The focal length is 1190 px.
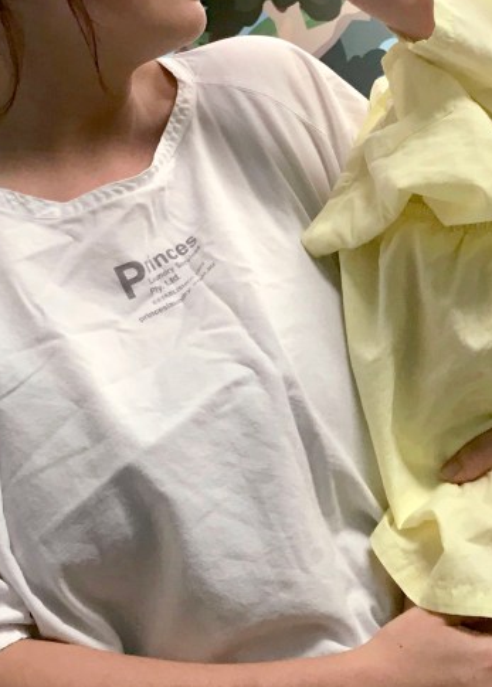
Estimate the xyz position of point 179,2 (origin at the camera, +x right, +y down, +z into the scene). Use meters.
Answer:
(-0.05, -0.26, 0.91)

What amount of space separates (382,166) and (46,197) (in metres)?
0.27

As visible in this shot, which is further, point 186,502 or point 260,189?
point 260,189

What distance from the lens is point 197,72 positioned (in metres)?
1.05

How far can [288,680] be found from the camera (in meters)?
0.81

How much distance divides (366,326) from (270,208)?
0.13m

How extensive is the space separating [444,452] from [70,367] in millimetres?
310

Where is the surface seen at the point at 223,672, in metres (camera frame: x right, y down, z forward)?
(-0.02, 0.22, 0.81)

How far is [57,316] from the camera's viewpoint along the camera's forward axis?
2.88 feet

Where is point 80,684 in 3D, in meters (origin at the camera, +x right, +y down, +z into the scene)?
(-0.11, 0.23, 0.79)

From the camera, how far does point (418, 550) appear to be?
90cm

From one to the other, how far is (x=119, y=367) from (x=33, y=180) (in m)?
0.18

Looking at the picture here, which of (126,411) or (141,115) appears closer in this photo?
(126,411)

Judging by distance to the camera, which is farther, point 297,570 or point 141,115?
point 141,115

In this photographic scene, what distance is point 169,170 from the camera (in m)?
0.97

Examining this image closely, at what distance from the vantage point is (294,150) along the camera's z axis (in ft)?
3.37

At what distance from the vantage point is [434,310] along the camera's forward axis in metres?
0.95

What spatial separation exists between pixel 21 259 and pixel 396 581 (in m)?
0.37

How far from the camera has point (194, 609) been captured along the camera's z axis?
85 centimetres

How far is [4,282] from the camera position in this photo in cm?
88

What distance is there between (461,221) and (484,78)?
0.13 metres
